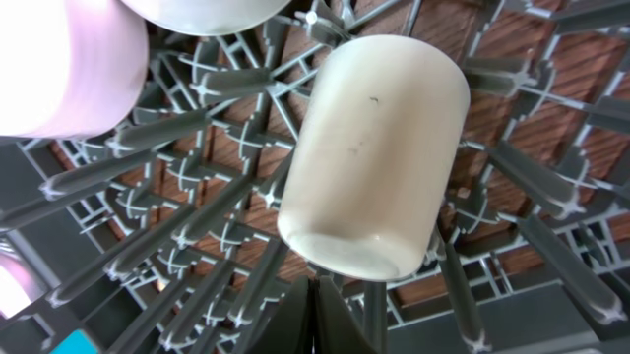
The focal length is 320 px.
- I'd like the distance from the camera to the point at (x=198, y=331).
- I'd estimate 28.1 centimeters.
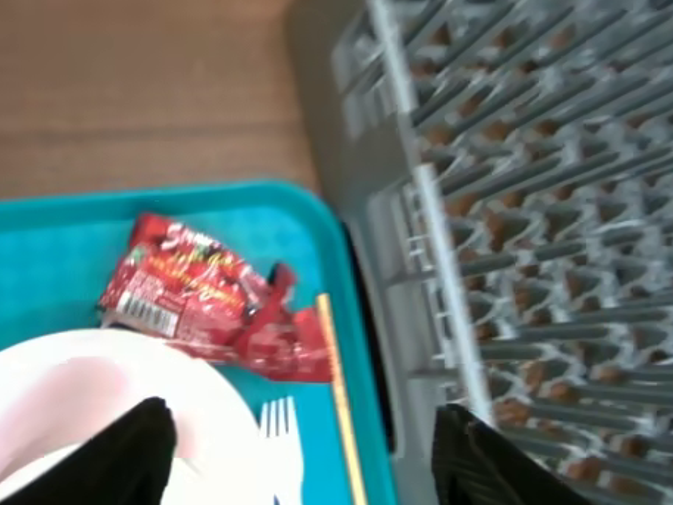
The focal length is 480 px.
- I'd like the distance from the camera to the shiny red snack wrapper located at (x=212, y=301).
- I'd estimate 26.9 centimeters.
